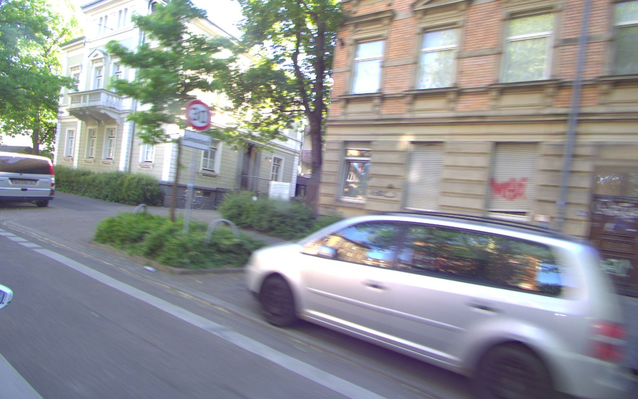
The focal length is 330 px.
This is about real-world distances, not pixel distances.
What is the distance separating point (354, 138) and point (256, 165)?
39.8 ft

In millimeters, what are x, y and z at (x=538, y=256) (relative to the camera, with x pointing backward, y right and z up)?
(-2974, 1981, -421)

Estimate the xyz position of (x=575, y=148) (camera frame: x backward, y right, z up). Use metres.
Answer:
(-8.18, 6.35, 1.44)

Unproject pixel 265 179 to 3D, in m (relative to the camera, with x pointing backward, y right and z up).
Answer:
(-23.09, -3.86, 1.95)

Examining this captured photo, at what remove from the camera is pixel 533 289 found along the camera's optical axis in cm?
288

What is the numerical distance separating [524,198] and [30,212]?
15.5 meters

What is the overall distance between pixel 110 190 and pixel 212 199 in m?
5.10

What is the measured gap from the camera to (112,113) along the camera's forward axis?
1864 centimetres

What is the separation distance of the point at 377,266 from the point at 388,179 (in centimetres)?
587

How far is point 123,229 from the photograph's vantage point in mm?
6997

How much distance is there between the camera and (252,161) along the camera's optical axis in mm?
22368

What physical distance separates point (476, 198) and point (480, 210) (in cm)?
35

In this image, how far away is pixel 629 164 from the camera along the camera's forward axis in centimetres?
786

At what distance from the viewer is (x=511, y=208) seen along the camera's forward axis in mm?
9031

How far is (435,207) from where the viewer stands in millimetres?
10127

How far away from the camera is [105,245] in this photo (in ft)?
23.8

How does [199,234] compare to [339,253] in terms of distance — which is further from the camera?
[199,234]

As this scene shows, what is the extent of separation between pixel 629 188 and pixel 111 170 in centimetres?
2288

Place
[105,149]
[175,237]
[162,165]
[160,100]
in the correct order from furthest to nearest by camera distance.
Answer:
[105,149]
[162,165]
[160,100]
[175,237]

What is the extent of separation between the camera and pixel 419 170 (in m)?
10.4

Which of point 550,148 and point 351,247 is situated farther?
point 550,148

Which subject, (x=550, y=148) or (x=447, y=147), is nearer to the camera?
(x=550, y=148)

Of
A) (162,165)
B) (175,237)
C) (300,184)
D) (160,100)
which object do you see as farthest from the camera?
(300,184)
